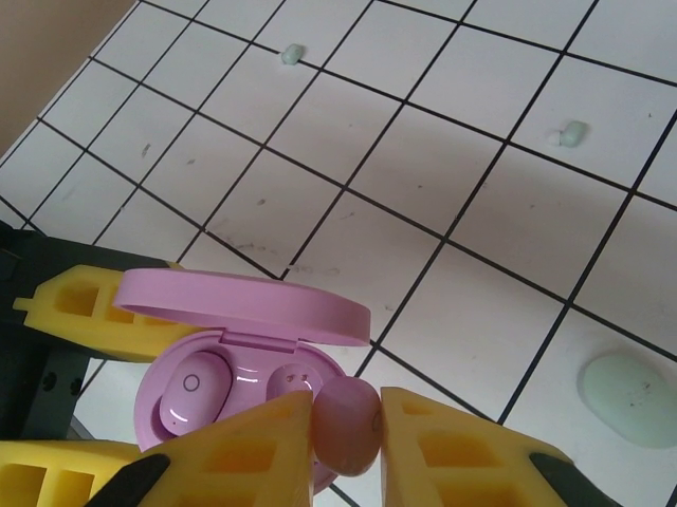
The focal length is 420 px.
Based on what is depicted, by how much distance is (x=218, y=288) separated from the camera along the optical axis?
0.081 meters

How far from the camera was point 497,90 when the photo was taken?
0.365 meters

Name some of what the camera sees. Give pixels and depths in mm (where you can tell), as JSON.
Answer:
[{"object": "empty well", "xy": [291, 383]}, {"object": "mint oval case", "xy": [629, 396], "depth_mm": 247}]

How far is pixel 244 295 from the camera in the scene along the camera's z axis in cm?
8.1

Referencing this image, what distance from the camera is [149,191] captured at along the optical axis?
428 millimetres

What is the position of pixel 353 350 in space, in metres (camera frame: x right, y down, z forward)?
(0.012, 0.071, 0.323)

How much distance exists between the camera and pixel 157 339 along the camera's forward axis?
0.389ft

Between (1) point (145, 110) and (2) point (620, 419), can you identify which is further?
(1) point (145, 110)

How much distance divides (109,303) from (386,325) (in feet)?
0.766

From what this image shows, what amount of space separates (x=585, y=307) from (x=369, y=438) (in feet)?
0.876

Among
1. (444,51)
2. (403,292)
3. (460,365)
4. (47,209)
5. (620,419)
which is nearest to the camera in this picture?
(620,419)

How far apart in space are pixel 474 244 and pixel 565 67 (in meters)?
0.180

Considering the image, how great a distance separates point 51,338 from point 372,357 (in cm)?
23.1

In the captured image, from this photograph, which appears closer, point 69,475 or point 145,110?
point 69,475

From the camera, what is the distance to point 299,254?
361 millimetres

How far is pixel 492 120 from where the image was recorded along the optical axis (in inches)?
14.04

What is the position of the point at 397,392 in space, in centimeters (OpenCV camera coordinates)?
(1.2, 2.8, 8.6)

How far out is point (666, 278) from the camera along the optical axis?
28.5cm
